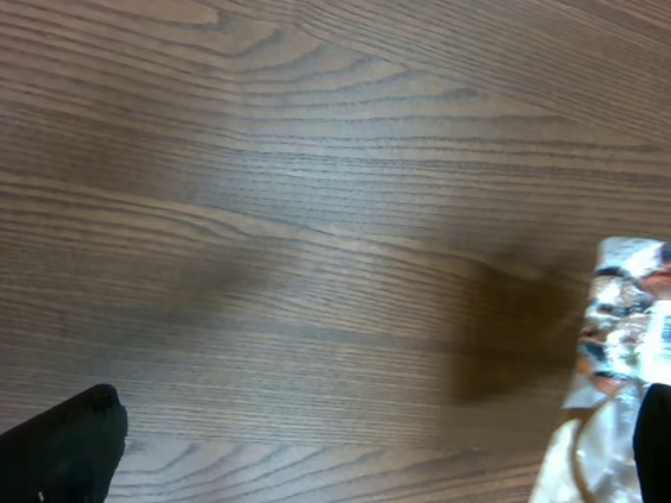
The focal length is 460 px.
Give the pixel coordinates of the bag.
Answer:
(666, 377)

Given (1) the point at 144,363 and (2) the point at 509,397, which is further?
(2) the point at 509,397

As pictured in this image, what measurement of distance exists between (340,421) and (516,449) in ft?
0.545

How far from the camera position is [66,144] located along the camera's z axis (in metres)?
0.277

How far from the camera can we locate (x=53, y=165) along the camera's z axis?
0.276 metres

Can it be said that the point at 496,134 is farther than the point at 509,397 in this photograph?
No

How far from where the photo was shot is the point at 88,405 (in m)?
0.088

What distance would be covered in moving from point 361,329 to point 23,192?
23.4 centimetres

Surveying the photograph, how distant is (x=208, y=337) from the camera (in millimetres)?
312

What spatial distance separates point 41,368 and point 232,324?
0.119m

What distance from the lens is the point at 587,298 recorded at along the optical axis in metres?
0.387

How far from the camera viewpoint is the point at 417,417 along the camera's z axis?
360 millimetres

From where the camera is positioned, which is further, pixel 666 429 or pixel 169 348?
pixel 169 348

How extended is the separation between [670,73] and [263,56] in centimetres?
34.6

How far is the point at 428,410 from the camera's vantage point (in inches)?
14.23

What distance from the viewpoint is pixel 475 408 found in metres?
0.373

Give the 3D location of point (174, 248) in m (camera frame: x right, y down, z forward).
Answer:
(-0.105, -0.002, 0.299)

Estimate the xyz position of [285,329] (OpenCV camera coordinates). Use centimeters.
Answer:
(-3.5, 5.5, 32.4)
